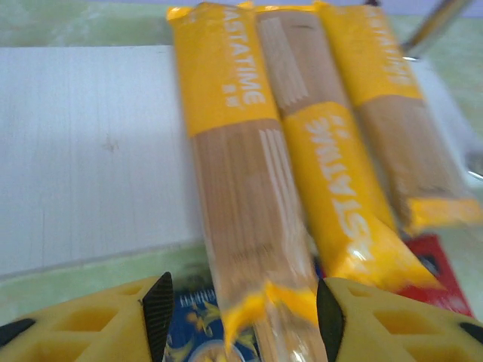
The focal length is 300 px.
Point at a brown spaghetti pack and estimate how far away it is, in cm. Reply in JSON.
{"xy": [260, 260], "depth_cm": 19.5}
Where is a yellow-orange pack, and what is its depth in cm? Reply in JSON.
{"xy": [432, 196], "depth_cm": 24.2}
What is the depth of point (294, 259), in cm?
19.3
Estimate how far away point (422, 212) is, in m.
0.233
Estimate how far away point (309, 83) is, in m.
0.263
